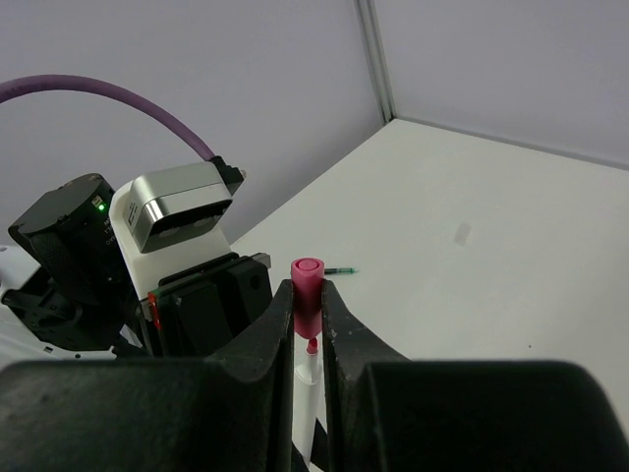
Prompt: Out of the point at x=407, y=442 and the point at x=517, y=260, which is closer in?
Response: The point at x=407, y=442 is closest.

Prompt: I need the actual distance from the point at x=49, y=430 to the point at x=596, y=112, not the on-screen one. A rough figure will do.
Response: That's roughly 31 inches.

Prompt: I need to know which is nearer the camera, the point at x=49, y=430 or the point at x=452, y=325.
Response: The point at x=49, y=430 is nearer the lens.

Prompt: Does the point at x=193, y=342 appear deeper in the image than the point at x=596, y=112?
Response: No

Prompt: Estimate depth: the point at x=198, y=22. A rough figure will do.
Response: 26 inches or so.

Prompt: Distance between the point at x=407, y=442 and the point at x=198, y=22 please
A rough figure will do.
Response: Around 30 inches.

